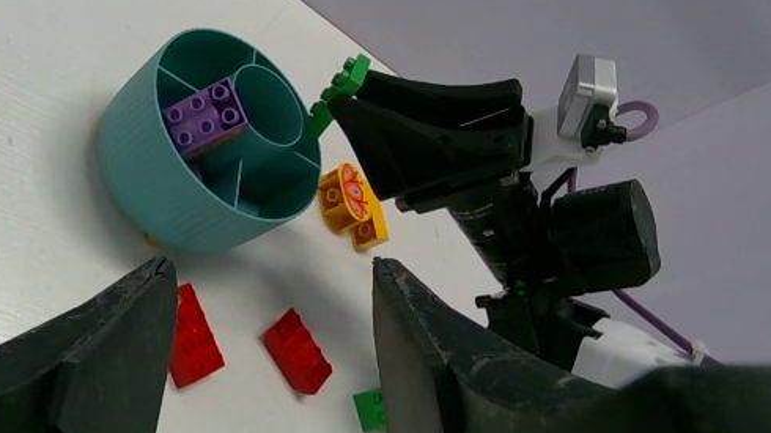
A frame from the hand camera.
If you convert top-origin pixel y to y-up coordinates using y' = height - y, which has the larger y', the lime green lego at (367, 400) or the purple plastic brick at (203, 120)?
A. the lime green lego B. the purple plastic brick
Answer: B.
Would the purple plastic brick at (203, 120) sit on the left once the photo is rotated through 180 degrees?
A. no B. yes
Answer: A.
Would choosing the lime green lego at (367, 400) be an error if the request was for whichever of the lime green lego at (367, 400) and the purple plastic brick at (203, 120) is further left in the image?
A. no B. yes
Answer: B.
